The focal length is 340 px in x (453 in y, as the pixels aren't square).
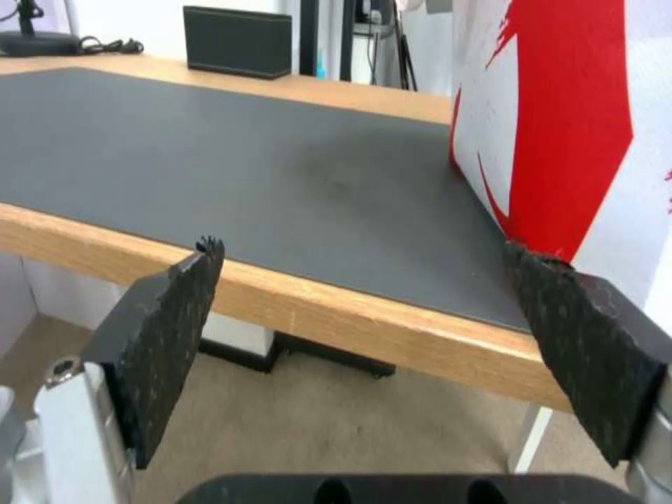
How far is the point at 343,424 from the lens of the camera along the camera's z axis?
1.059 meters

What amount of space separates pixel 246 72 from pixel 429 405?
931 mm

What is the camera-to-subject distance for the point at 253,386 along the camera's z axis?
1.137m

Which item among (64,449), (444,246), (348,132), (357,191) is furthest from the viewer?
(348,132)

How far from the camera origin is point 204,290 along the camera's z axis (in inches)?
4.44

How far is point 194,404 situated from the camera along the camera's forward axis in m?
1.075

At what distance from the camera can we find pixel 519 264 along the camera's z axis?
11.7cm

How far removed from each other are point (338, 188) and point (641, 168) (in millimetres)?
229

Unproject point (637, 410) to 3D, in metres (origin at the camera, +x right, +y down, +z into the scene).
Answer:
(0.067, 0.027, 0.075)

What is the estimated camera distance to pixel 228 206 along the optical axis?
0.291 metres

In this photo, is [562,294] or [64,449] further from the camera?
[562,294]

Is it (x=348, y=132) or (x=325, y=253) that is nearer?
(x=325, y=253)

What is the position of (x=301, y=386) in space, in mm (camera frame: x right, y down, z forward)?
(-122, 342, 1154)

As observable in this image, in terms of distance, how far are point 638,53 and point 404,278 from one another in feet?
0.468

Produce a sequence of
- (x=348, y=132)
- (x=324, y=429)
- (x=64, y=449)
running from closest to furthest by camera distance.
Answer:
(x=64, y=449), (x=348, y=132), (x=324, y=429)

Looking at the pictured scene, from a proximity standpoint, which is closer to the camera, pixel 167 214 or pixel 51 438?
pixel 51 438

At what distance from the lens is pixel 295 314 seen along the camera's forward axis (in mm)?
224

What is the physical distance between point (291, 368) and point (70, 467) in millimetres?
1181

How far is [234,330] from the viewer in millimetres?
1176

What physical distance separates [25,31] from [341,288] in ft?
3.148

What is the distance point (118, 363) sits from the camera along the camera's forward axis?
0.072 meters

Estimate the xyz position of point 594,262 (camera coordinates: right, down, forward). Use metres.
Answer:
(0.123, 0.004, 0.161)

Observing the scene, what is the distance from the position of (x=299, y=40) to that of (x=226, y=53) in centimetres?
32.4
